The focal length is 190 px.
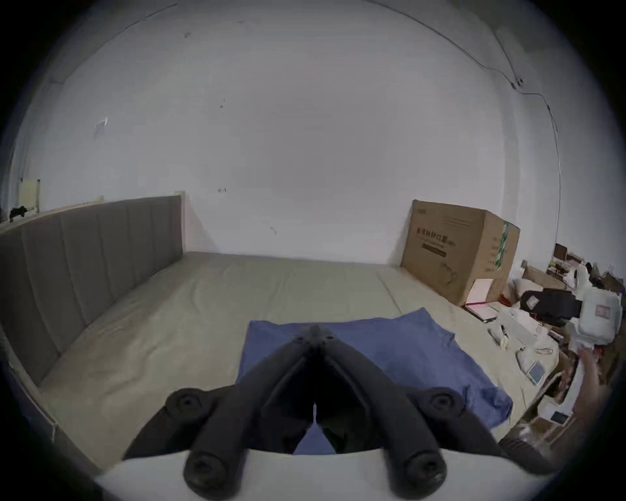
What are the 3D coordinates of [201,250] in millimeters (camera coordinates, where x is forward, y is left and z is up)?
(1067, 725, 5)

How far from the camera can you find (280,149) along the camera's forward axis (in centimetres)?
97.2

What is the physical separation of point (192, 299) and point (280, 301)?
0.323 metres

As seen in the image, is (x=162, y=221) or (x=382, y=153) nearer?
(x=162, y=221)

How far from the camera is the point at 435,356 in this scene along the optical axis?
0.410 meters

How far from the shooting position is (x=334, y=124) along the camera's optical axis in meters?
0.964

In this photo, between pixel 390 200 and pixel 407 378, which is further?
pixel 390 200

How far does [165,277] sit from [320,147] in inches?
42.51

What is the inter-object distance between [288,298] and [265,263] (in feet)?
1.271

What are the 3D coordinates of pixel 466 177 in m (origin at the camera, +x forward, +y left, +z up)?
(1.142, -1.309, 0.633)

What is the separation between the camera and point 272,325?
508 mm

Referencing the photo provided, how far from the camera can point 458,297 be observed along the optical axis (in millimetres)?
739

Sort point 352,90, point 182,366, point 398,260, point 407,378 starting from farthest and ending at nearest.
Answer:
1. point 398,260
2. point 352,90
3. point 407,378
4. point 182,366

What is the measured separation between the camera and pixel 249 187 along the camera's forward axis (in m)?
1.009

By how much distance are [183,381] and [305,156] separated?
1.141 metres

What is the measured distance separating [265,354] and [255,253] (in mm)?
805

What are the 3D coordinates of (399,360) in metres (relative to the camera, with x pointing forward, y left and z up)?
(0.402, -0.229, -0.289)

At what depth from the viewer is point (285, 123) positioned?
0.927 m

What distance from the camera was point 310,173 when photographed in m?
1.038

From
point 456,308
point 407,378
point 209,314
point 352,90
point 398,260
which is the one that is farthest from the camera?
point 398,260

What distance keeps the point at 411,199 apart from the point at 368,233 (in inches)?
16.57

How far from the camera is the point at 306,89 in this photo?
87.2 centimetres

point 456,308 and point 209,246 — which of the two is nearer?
point 456,308
